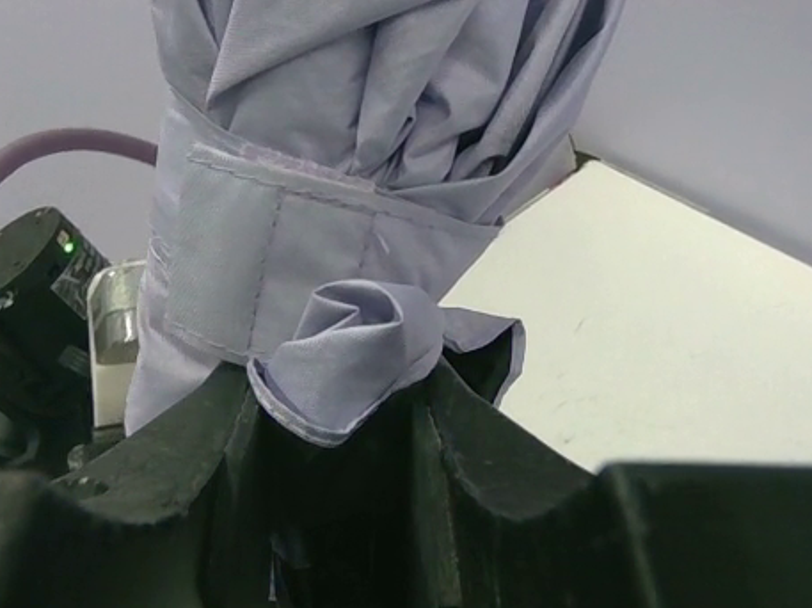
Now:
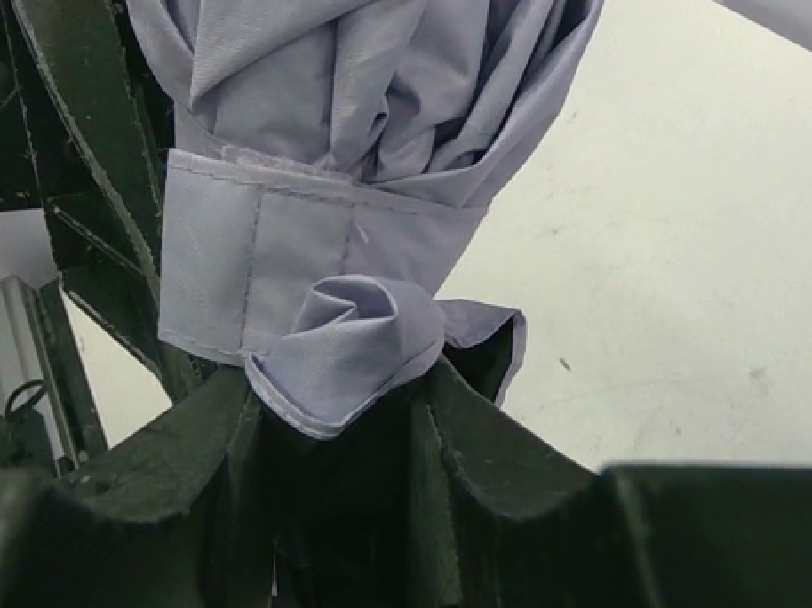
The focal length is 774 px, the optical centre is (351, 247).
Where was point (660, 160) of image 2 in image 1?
[662, 367]
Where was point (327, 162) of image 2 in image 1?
moved
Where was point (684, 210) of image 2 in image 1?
[688, 416]
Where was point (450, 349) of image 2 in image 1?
on the gripper
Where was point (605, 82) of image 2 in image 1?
[607, 291]
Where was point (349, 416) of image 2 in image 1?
moved
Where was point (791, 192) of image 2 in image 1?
[787, 396]
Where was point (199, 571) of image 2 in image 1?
on the gripper
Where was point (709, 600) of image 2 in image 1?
on the gripper
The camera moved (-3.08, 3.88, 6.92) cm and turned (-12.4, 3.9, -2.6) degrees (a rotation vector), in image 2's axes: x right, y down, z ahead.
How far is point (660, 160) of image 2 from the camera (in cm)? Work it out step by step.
In image 1: (662, 367)
Lens distortion: small
Corrected for the turn = (662, 367) rotated by (12.4, -3.9, 2.6) degrees = (597, 210)
Disparity in x = 597 − 660 = -63 px
Pixels from centre = 597 − 351 = 246 px
Depth = (focal length × move right − pixels from centre × move ahead) ÷ disparity = (774 × (-3.08) − 246 × 6.92) ÷ (-63) = (-2383.92 − 1702.32) ÷ (-63) = -4086.24 ÷ (-63) = 64.9 cm
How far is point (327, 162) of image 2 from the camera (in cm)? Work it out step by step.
In image 1: it moved, so can't triangulate
Estimated depth ≈ 10.8 cm
